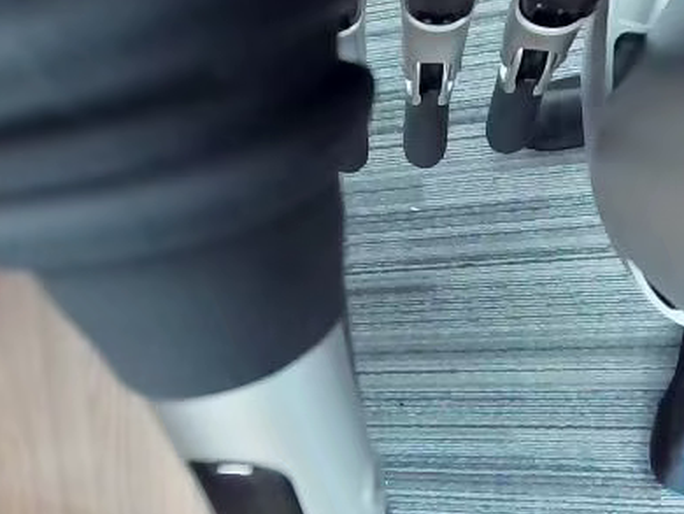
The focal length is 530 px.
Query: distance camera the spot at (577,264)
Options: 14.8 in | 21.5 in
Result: 21.5 in
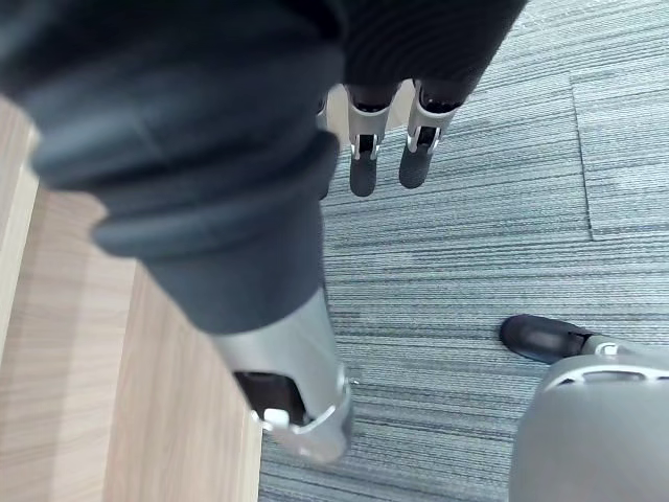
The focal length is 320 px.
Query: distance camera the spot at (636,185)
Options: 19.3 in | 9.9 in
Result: 19.3 in
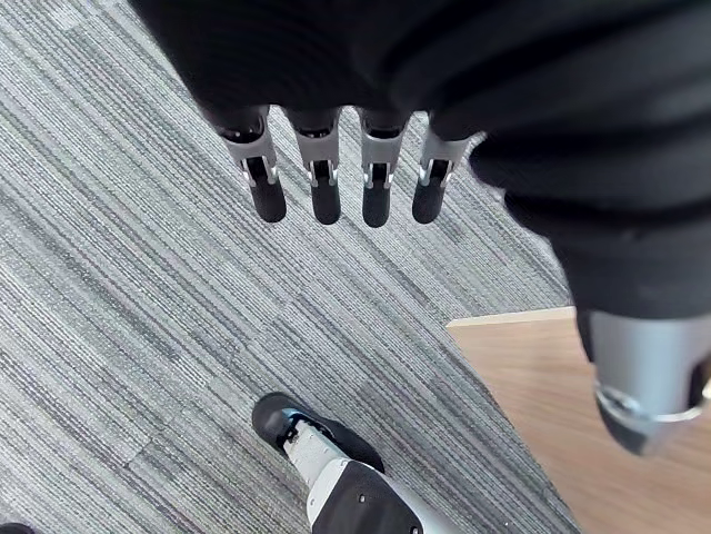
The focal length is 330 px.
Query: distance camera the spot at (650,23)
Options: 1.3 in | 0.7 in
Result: 1.3 in
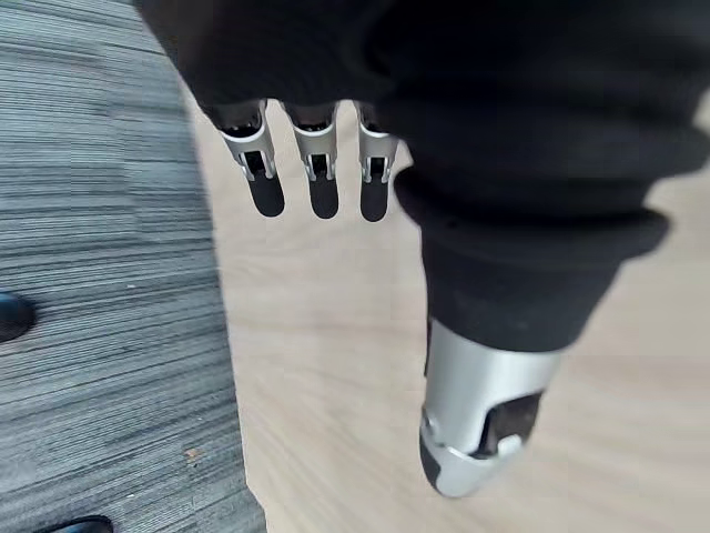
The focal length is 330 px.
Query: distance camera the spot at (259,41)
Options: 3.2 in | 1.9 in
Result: 1.9 in
